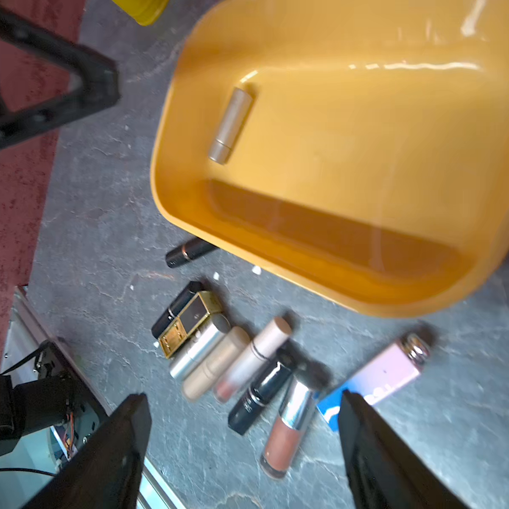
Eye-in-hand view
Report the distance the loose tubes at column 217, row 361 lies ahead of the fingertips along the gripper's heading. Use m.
0.124 m
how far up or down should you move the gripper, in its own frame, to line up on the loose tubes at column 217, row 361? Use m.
0.111 m down
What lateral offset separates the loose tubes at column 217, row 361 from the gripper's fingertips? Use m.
0.022 m left
